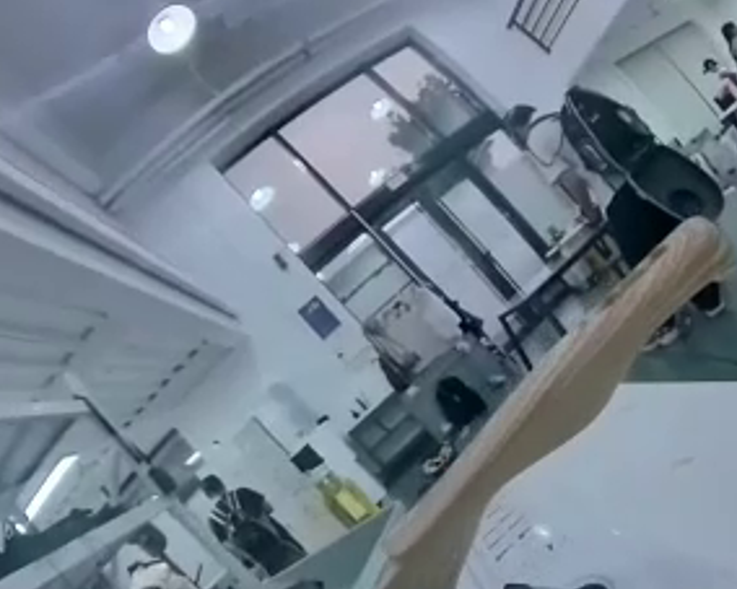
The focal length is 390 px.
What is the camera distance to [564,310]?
4055 millimetres

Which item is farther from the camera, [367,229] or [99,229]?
[367,229]

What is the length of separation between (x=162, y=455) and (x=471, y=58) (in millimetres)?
6612

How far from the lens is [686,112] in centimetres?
503.2

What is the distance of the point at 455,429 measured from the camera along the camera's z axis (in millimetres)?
3553

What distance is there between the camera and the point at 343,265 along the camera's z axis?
187.85 inches

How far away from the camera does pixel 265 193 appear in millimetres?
5103

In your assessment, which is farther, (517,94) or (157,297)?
(517,94)

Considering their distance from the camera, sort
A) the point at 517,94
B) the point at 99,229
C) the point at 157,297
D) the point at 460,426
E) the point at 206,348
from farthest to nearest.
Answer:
the point at 517,94, the point at 206,348, the point at 460,426, the point at 157,297, the point at 99,229

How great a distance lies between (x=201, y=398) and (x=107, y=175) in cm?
294.0

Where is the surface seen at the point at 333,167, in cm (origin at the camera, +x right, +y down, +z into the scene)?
(-46.7, -165.7, 520.7)

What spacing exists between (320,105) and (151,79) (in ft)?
7.252

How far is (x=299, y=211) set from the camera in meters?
5.009

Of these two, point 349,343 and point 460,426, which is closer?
point 460,426

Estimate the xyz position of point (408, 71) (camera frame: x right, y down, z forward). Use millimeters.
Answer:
(514, -3327, 5667)

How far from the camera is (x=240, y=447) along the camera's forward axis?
3.737 meters

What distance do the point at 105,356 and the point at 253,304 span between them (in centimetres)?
188.6

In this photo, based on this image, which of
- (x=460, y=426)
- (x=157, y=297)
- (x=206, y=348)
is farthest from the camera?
(x=206, y=348)

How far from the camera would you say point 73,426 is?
1.162m

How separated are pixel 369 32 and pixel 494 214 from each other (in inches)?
127.99

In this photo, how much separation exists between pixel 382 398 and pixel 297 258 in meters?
1.880

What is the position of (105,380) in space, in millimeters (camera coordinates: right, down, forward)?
(-2336, 646, 3141)

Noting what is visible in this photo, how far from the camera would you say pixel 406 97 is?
5.524 meters
